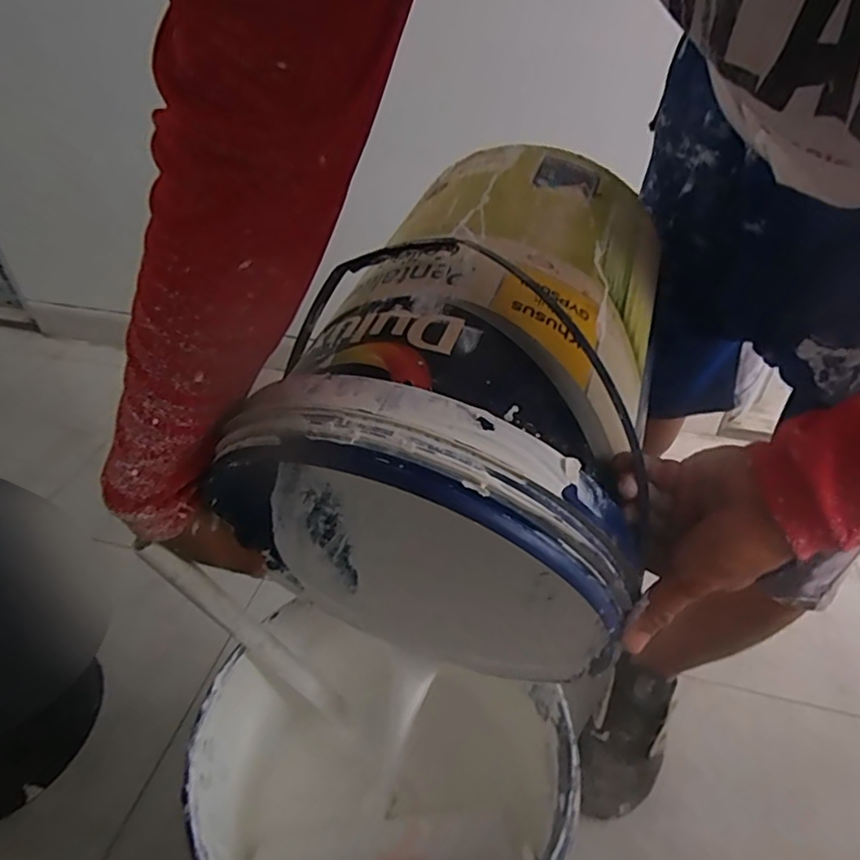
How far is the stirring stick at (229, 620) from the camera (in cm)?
51.1
